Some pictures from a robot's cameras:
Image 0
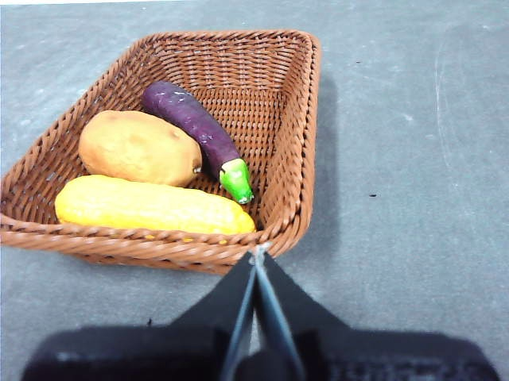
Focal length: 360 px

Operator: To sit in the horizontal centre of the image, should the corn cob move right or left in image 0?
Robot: right
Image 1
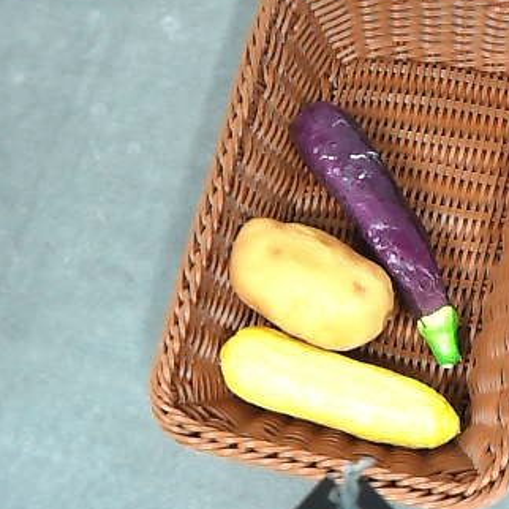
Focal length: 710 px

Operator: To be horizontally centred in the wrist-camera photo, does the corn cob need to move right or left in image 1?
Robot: left
